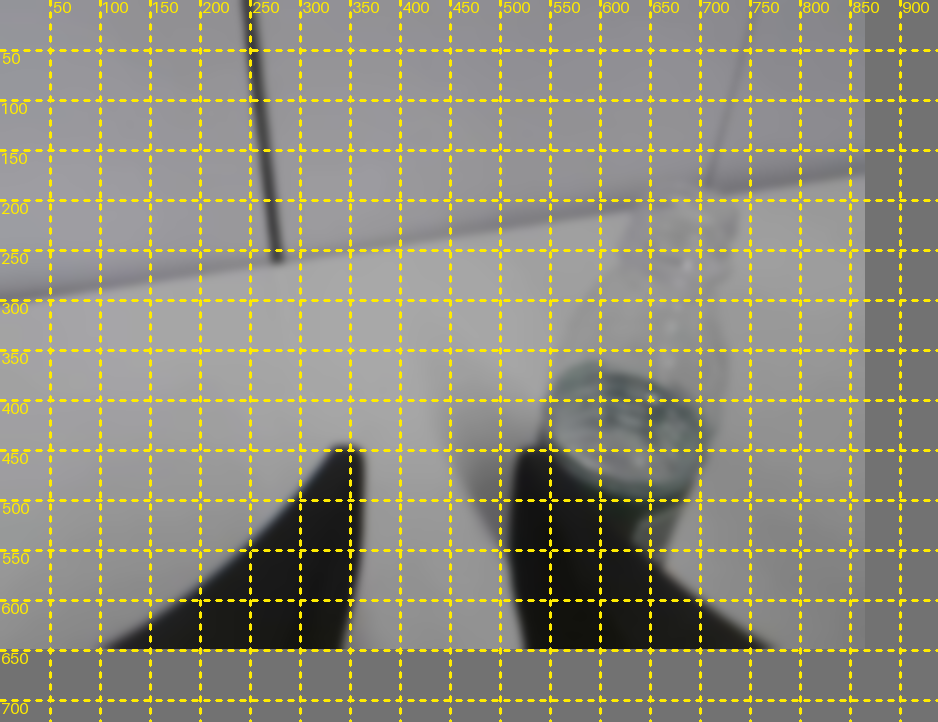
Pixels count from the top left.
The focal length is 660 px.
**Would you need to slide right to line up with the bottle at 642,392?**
Yep

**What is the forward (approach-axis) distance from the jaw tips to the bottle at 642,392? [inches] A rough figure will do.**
4

